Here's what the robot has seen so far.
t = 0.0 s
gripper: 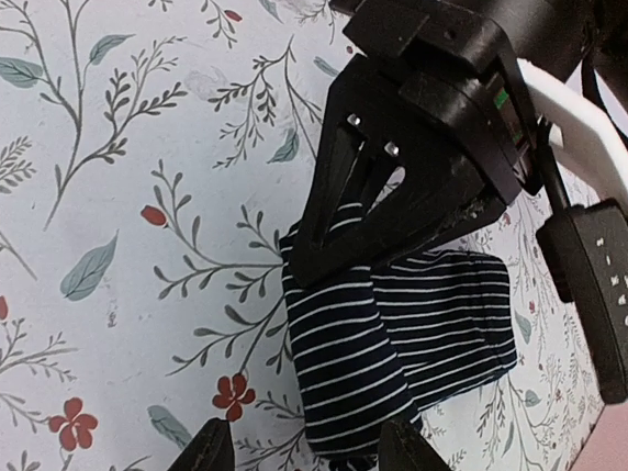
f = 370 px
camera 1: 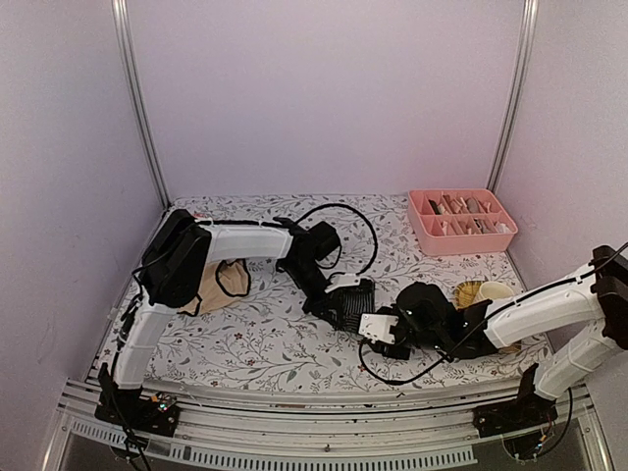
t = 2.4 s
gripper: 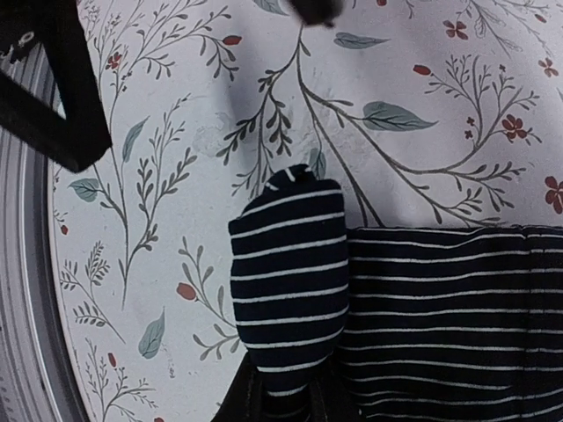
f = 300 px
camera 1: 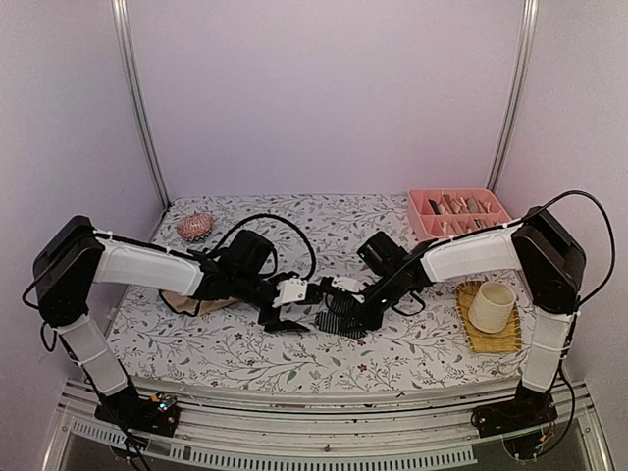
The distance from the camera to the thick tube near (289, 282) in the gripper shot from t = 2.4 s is 0.076 m.
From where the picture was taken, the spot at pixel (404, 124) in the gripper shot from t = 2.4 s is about 0.116 m away.
